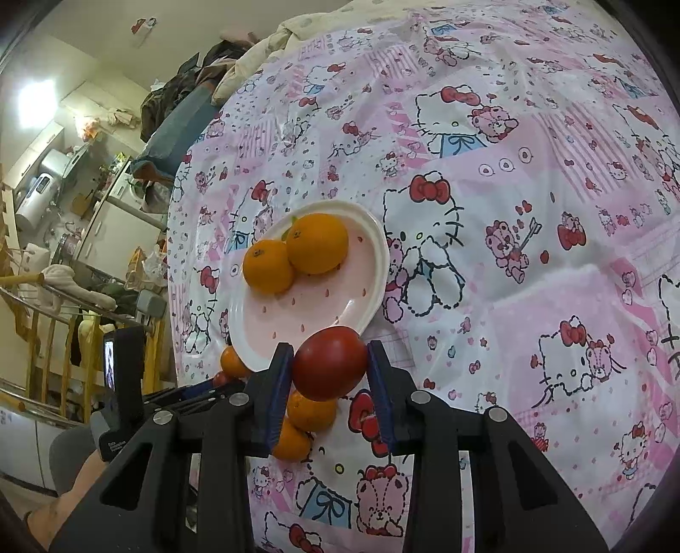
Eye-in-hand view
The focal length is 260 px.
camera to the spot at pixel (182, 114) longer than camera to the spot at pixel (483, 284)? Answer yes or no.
yes
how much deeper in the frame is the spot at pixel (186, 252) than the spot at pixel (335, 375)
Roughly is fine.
The spot at pixel (186, 252) is farther by 15 inches.
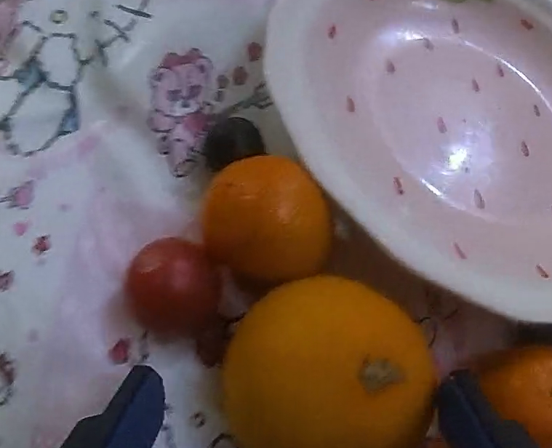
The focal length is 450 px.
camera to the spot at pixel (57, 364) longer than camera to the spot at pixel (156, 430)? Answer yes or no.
yes
